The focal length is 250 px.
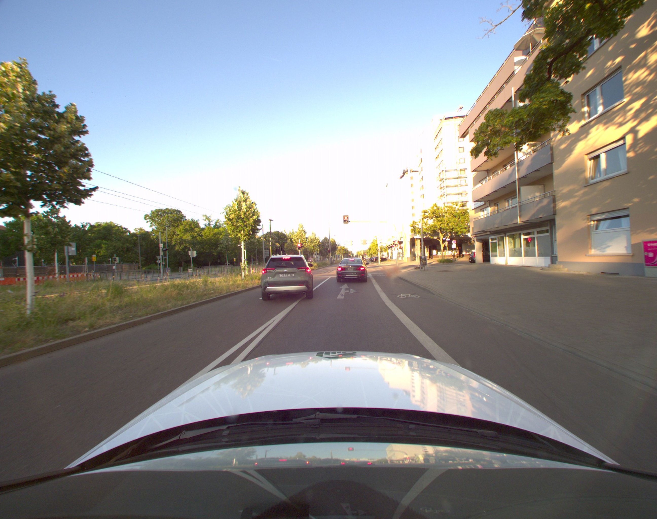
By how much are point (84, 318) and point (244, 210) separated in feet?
34.8

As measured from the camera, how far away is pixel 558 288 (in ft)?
26.8

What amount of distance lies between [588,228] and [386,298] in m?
10.7

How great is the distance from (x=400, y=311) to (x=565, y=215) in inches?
483

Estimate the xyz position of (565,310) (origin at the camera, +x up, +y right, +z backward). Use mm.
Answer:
(-1184, 5333, -5646)

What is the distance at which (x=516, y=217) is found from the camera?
1638cm

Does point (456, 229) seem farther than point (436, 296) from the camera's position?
Yes

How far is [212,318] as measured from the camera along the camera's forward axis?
6.26m

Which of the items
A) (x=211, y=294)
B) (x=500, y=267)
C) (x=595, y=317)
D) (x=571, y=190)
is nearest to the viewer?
(x=595, y=317)

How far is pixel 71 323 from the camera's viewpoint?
5591 mm

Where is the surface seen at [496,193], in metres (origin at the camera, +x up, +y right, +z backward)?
(5.20, 13.43, -20.23)

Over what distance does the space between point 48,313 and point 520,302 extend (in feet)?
40.2

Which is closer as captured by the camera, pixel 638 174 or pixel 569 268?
pixel 638 174

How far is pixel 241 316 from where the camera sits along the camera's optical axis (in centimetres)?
650

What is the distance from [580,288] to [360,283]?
855cm

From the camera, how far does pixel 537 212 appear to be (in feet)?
47.0

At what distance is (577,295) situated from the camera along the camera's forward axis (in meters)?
6.95

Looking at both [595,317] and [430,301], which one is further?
[430,301]

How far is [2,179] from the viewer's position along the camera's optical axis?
5056 mm

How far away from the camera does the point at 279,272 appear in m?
8.21

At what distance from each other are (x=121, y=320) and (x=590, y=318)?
10.2m

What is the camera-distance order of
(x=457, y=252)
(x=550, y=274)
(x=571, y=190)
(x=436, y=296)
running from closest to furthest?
(x=436, y=296)
(x=550, y=274)
(x=571, y=190)
(x=457, y=252)

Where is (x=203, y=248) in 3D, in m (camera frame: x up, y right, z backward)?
(2.47, -35.25, -66.92)
